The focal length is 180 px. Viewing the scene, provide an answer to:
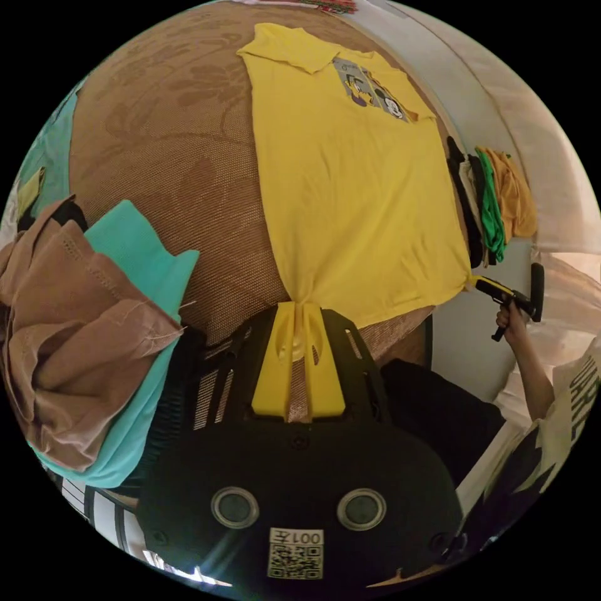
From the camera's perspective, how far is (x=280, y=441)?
0.05 meters

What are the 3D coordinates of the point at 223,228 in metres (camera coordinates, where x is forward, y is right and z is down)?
(0.141, -0.071, -0.070)

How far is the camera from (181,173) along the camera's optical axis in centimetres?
11.0

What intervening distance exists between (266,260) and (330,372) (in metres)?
0.12

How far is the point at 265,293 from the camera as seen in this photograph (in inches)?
6.55

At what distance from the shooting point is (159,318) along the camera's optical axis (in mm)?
96

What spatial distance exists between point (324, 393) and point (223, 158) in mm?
205

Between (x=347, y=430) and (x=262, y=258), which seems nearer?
(x=347, y=430)

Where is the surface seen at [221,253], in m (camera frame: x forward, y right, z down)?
(0.145, -0.074, -0.047)

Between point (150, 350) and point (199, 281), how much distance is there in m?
0.07

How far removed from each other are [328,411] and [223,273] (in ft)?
0.46

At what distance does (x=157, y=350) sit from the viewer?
9.5 centimetres

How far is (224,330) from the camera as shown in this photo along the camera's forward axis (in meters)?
0.16

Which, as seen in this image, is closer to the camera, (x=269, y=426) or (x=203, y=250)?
(x=269, y=426)

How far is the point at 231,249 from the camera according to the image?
0.485 feet

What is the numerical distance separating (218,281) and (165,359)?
0.08 m

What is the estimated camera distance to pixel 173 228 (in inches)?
4.73

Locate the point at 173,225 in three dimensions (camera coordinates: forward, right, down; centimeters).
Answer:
(11.9, -11.3, -7.0)

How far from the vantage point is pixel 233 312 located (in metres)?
0.16

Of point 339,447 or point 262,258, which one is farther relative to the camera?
point 262,258

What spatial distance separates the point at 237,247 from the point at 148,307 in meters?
0.09
